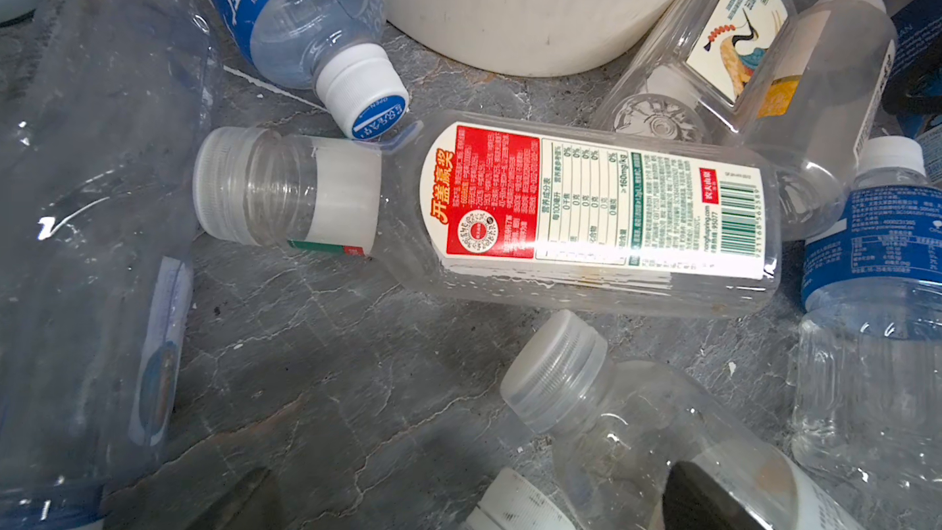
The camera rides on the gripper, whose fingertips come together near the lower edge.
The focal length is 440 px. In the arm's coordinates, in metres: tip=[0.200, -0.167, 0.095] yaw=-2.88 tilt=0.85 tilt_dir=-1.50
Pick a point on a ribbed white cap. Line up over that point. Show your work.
Ribbed white cap: at (517, 520)
Going straight down, the gripper lands at: (426, 464)
Gap right in the image ~ 0.023 m
Gap up in the image ~ -0.011 m
Image right, in the arm's axes = (cos(yaw), sin(yaw)) = (cos(-2.88), sin(-2.88)) = (-0.966, -0.259)
Image up, in the arm's axes = (-sin(yaw), cos(yaw)) = (0.259, -0.966)
Move = gap right * image right + gap up * image up = 0.023 * (-0.966, -0.259) + (-0.011) * (0.259, -0.966) = (-0.025, 0.005) m
Goal = tip + move = (0.200, -0.167) + (-0.025, 0.005) = (0.175, -0.162) m
Distance to move = sqrt((-0.025)**2 + 0.005**2) = 0.025 m
Lined up before moving (within 0.02 m)? 0.025 >= 0.02, so no
